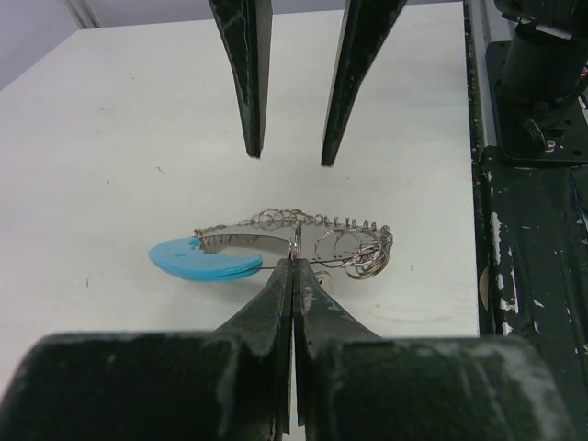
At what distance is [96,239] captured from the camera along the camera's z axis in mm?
332

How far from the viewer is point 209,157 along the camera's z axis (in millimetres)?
380

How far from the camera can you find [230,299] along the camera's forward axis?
0.270 m

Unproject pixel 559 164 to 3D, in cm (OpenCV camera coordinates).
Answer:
(21.3, -4.5, 29.2)

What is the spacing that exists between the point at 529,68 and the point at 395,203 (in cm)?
16.8

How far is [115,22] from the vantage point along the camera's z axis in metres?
0.736

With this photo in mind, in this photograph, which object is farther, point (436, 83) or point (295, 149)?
point (436, 83)

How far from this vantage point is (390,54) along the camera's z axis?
1.479ft

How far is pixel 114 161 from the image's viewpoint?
1.327ft

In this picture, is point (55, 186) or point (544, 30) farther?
point (55, 186)

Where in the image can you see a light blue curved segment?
(197, 261)

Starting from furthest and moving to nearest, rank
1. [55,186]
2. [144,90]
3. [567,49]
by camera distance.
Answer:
[144,90] > [55,186] > [567,49]

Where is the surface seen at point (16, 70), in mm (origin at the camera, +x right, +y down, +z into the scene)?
(-487, -258, 611)

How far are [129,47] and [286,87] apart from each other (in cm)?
34.2

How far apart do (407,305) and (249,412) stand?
22.0 cm

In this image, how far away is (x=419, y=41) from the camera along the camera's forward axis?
1.506ft

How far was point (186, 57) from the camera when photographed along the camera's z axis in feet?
1.772

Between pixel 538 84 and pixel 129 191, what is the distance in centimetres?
40.1
